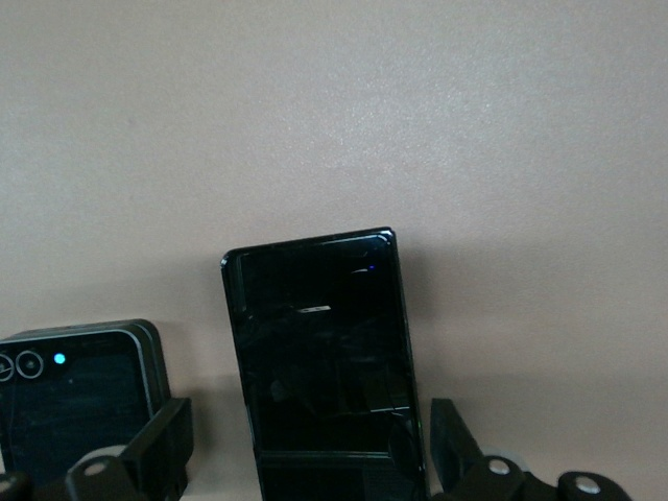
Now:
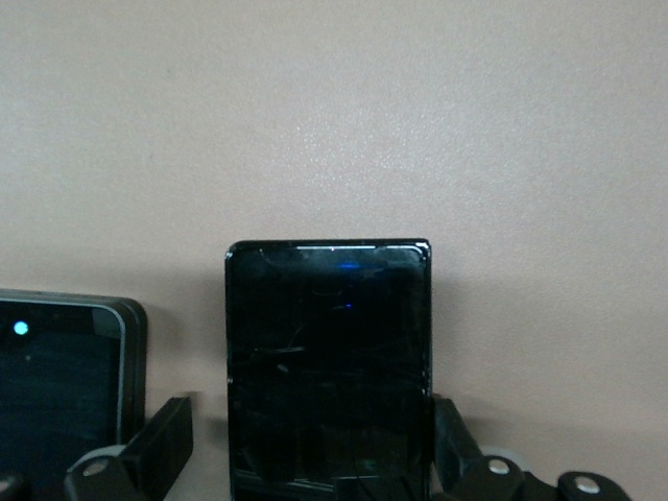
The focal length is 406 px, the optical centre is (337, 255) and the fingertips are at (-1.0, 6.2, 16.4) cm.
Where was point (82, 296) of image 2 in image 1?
[102, 324]
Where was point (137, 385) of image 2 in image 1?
[161, 388]
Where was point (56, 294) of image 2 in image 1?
[82, 326]
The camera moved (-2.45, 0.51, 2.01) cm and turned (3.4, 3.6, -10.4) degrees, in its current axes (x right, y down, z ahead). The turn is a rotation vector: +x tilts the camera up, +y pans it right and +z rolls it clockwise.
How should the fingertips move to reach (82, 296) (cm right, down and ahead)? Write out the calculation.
In image 1: (102, 324)
Lens distortion: small
Without the rotation = (102, 324) rotated by (-3.4, -3.6, 10.4) degrees = (53, 304)
Disparity in x = 53 - 82 = -29 px
Pixels from centre = 53 - 337 = -284 px
Depth = (focal length × move right - pixels from centre × move ahead) / disparity = (406 × (-2.45) - (-284) × 2.01) / (-29) = (-994.7 - (-570.84)) / (-29) = -423.86 / (-29) = 14.6 cm
Right of the camera = (x - centre x) × depth / focal length = (82 - 337) × 14.6 / 406 = -9.2 cm
Down from the camera = (y - centre y) × depth / focal length = (296 - 255) × 14.6 / 406 = 1.5 cm
Offset = (right, down, depth) - fingertips = (-9.2, 1.5, 14.6) - (-1.0, 6.2, 16.4) = (-8.2, -4.7, -1.8) cm
If I closed now, would that point be between the fingertips? no
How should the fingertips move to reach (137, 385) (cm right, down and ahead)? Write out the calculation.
In image 1: (161, 388)
Lens distortion: small
Without the rotation = (161, 388) rotated by (-3.4, -3.6, 10.4) degrees = (101, 381)
Disparity in x = 101 - 137 = -36 px
Pixels from centre = 101 - 337 = -236 px
Depth = (focal length × move right - pixels from centre × move ahead) / disparity = (406 × (-2.45) - (-236) × 2.01) / (-36) = (-994.7 - (-474.36)) / (-36) = -520.34 / (-36) = 14.5 cm
Right of the camera = (x - centre x) × depth / focal length = (137 - 337) × 14.5 / 406 = -7.1 cm
Down from the camera = (y - centre y) × depth / focal length = (385 - 255) × 14.5 / 406 = 4.6 cm
Offset = (right, down, depth) - fingertips = (-7.1, 4.6, 14.5) - (-1.0, 6.2, 16.4) = (-6.1, -1.6, -1.9) cm
If I closed now, would that point be between the fingertips? no
